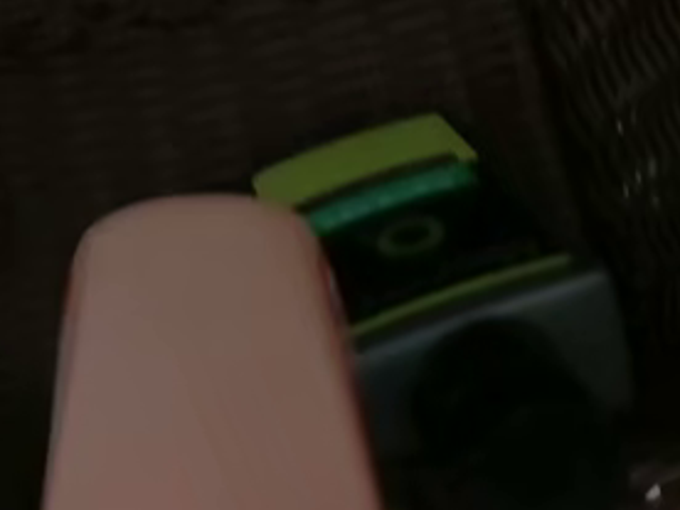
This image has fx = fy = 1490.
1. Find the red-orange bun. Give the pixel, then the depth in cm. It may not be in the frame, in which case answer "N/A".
N/A
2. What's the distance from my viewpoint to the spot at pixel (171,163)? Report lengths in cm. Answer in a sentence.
The camera sees the spot at pixel (171,163) at a depth of 44.1 cm.
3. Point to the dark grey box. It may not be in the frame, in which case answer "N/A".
(471,304)
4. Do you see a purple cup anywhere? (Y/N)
N
